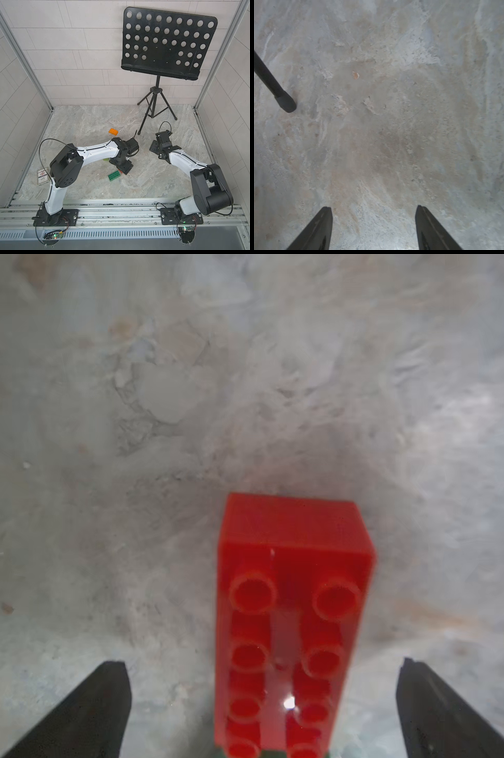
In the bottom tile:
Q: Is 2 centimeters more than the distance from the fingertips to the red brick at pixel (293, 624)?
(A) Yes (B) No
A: B
